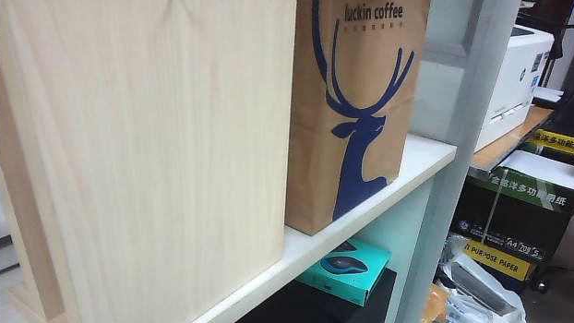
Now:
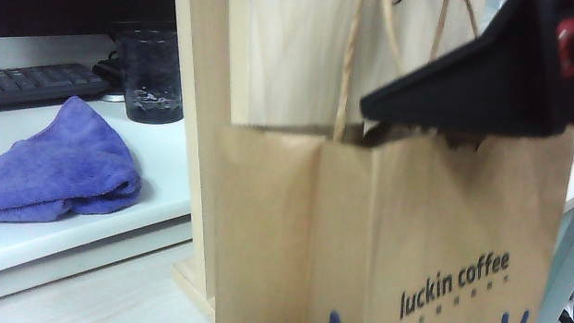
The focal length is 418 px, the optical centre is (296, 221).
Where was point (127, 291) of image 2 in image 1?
out of view
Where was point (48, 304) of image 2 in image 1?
out of view
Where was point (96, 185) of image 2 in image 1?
out of view
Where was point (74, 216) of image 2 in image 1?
out of view
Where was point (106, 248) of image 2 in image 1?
out of view
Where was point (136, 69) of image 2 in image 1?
out of view
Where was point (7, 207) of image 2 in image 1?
out of view
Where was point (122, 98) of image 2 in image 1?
out of view
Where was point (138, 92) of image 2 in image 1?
out of view
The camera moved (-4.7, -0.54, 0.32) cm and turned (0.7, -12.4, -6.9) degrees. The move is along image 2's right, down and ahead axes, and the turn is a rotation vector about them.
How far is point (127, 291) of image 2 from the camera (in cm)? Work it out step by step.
In image 1: out of view, so can't triangulate
Estimated depth ≈ 34.8 cm
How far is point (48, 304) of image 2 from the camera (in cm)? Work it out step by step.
In image 1: out of view, so can't triangulate
Estimated depth ≈ 32.8 cm
